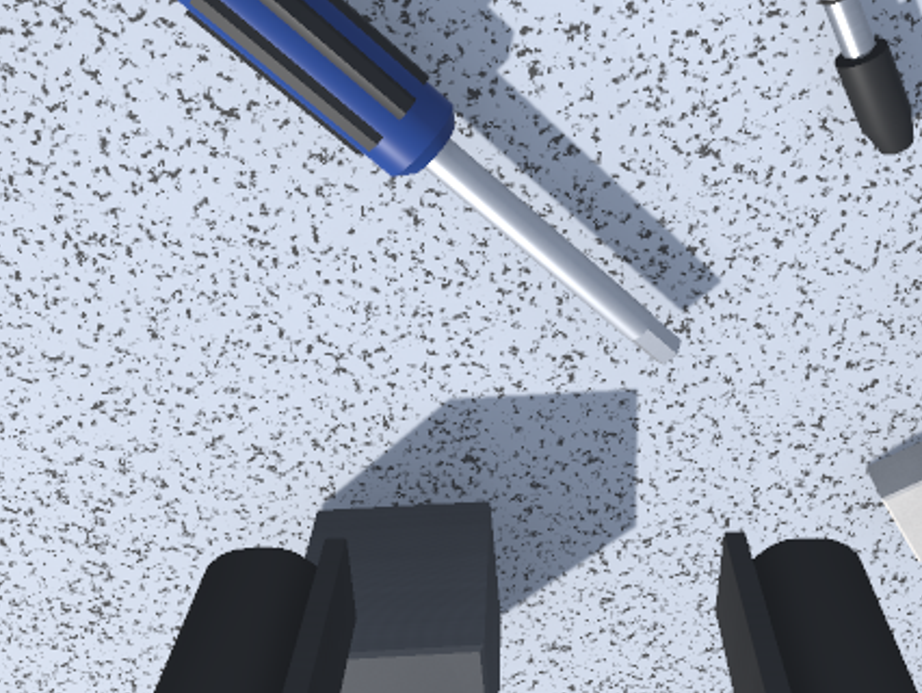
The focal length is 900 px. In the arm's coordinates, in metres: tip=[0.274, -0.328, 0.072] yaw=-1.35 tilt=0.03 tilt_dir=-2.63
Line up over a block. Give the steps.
Block: at (418, 624)
Spot straight below the gripper: (529, 177)
Error right in the image ~ -0.026 m
Error up in the image ~ -0.090 m
Image right, in the arm's axes = (cos(yaw), sin(yaw)) = (cos(-1.35), sin(-1.35)) = (0.219, -0.976)
Image up, in the arm's axes = (-sin(yaw), cos(yaw)) = (0.976, 0.219)
Move = error right * image right + error up * image up = -0.026 * (0.219, -0.976) + (-0.090) * (0.976, 0.219) = (-0.094, 0.006) m
Goal = tip + move = (0.274, -0.328) + (-0.094, 0.006) = (0.180, -0.322) m
Distance to move = sqrt((-0.094)**2 + 0.006**2) = 0.094 m
Lined up to begin with (within 0.02 m)? 0.094 >= 0.02, so no
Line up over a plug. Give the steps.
Plug: at (855, 40)
Spot straight below the gripper: (529, 177)
Error right in the image ~ 0.061 m
Error up in the image ~ 0.031 m
Image right, in the arm's axes = (cos(yaw), sin(yaw)) = (cos(-1.35), sin(-1.35)) = (0.219, -0.976)
Image up, in the arm's axes = (-sin(yaw), cos(yaw)) = (0.976, 0.219)
Move = error right * image right + error up * image up = 0.061 * (0.219, -0.976) + 0.031 * (0.976, 0.219) = (0.044, -0.053) m
Goal = tip + move = (0.274, -0.328) + (0.044, -0.053) = (0.318, -0.381) m
Distance to move = sqrt(0.044**2 + (-0.053)**2) = 0.069 m
Lined up to begin with (within 0.02 m)? 0.069 >= 0.02, so no
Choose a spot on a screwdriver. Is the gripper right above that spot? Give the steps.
Screwdriver: at (375, 100)
Spot straight below the gripper: (529, 177)
Error right in the image ~ -0.028 m
Error up in the image ~ 0.024 m
Image right, in the arm's axes = (cos(yaw), sin(yaw)) = (cos(-1.35), sin(-1.35)) = (0.219, -0.976)
Image up, in the arm's axes = (-sin(yaw), cos(yaw)) = (0.976, 0.219)
Move = error right * image right + error up * image up = -0.028 * (0.219, -0.976) + 0.024 * (0.976, 0.219) = (0.017, 0.033) m
Goal = tip + move = (0.274, -0.328) + (0.017, 0.033) = (0.291, -0.295) m
Distance to move = sqrt(0.017**2 + 0.033**2) = 0.037 m
Lined up (within 0.02 m)? 0.037 >= 0.02, so no
